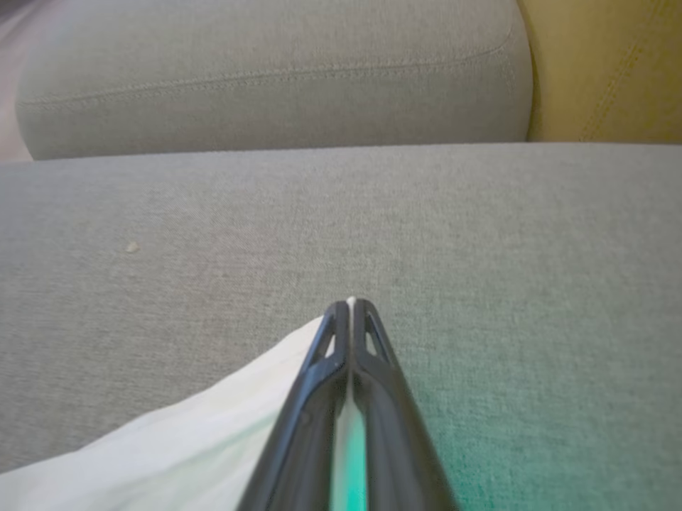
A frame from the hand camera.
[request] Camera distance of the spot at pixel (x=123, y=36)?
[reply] I'd estimate 377 mm.
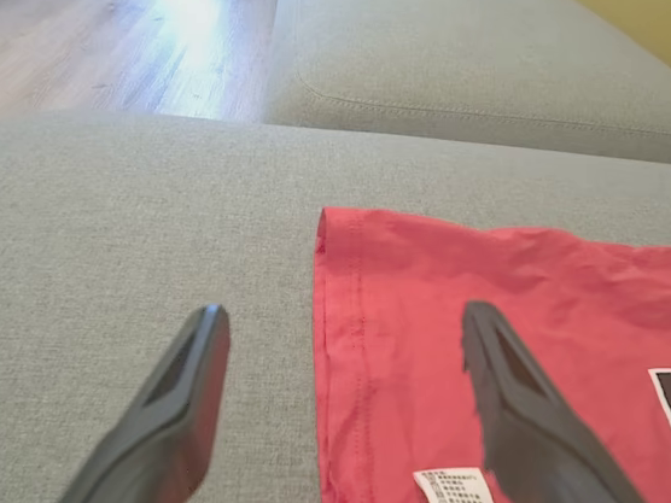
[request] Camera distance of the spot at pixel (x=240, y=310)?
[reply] I'd estimate 272 mm.
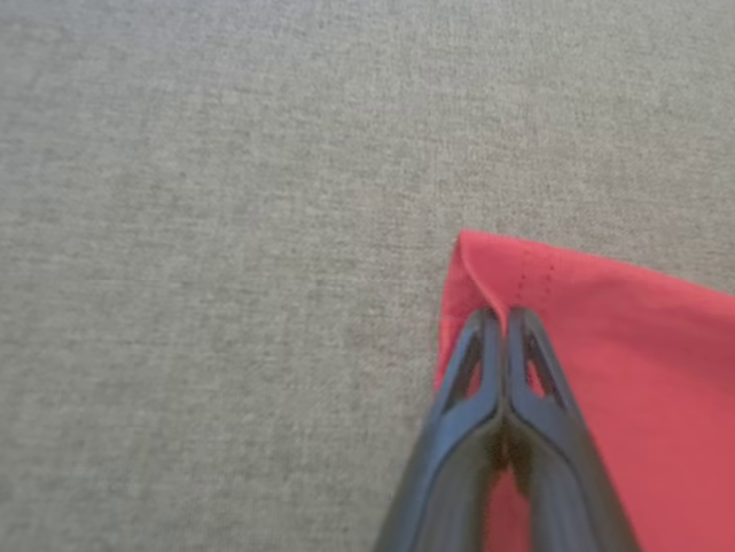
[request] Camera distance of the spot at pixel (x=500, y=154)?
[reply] I'd estimate 135 mm.
